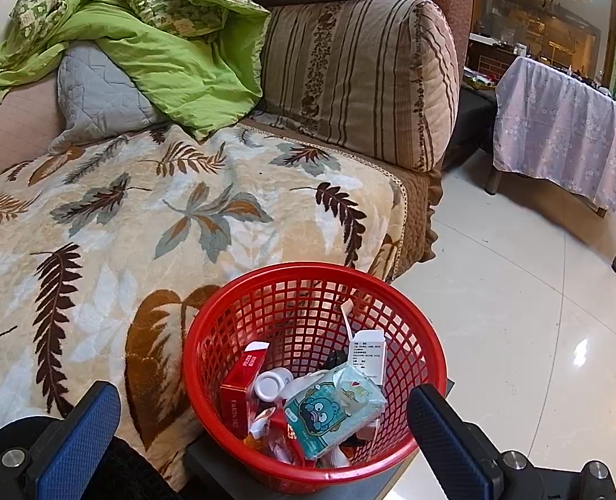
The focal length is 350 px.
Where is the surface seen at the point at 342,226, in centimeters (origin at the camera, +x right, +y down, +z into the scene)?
(4.6, -3.2, 45.5)

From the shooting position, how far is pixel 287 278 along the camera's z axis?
1.098 ft

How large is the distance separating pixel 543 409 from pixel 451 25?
0.91 metres

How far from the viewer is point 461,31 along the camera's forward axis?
1.960 ft

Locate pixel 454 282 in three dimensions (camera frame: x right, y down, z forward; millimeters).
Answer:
(479, 95, 1053)

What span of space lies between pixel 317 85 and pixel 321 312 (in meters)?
0.52

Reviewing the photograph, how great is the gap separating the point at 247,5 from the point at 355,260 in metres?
0.67

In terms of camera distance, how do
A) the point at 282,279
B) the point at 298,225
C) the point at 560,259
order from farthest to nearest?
the point at 560,259 > the point at 298,225 > the point at 282,279

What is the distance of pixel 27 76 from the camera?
0.57 meters

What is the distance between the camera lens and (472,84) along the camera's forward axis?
1882 mm

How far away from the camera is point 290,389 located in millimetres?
300

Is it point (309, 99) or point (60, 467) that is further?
point (309, 99)

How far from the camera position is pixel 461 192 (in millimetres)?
1611

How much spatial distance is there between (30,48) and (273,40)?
2.054 feet

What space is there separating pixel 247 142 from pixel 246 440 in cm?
54.2

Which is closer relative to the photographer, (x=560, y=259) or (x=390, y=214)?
(x=390, y=214)

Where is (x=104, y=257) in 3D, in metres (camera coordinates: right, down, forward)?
(-0.219, 0.004, 0.330)

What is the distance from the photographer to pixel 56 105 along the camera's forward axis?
64.2 centimetres

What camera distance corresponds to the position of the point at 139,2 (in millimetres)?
654

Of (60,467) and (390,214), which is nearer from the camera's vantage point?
(60,467)

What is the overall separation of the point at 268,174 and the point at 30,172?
1.673 feet

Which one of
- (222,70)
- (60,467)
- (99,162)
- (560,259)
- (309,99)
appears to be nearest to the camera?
(60,467)

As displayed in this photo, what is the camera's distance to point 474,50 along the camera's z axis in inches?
90.31
